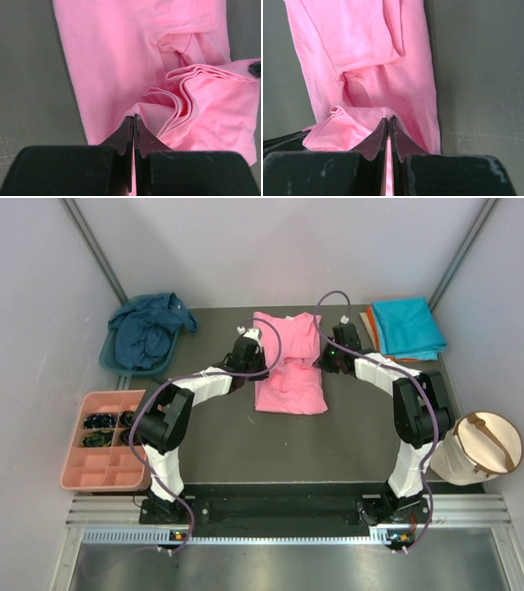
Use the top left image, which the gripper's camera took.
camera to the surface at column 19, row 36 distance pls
Depth: 15.6 cm.
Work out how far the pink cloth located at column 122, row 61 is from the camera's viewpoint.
That's 18.3 cm.
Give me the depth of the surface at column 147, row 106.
It's roughly 15.2 cm from the lens.
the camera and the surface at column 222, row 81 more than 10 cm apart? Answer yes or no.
Yes
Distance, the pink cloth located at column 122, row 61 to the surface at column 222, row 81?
roughly 11.6 cm
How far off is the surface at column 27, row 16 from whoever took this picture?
15.8 cm or so.
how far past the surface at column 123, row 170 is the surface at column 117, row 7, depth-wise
Approximately 12.3 cm.
